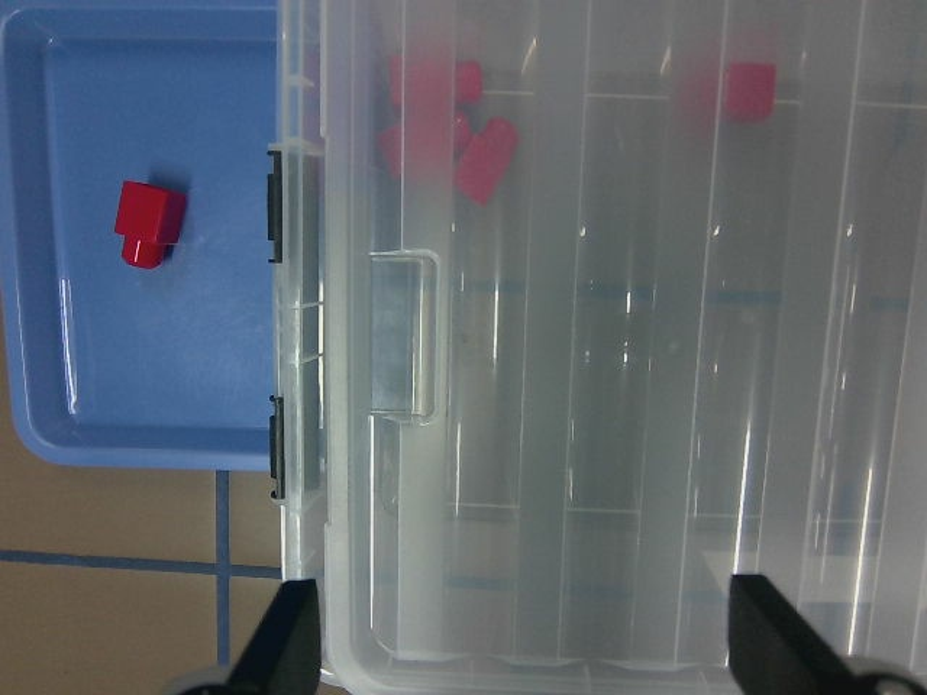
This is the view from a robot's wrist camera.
Q: Looking at the image, is the red block near (149, 217) situated on the gripper's left or right?
A: For alignment with the red block near (149, 217), the direction of travel is left.
Q: Robot, how far up or down in your own frame do you need to shift to line up with the red block near (149, 217)?
A: In the eye-in-hand camera, the up/down gap between the gripper's aim and the red block near (149, 217) is 11.4 cm up.
Q: Would the red block near (149, 217) remain out ahead of the end effector after it moves 18 cm forward?
A: Yes
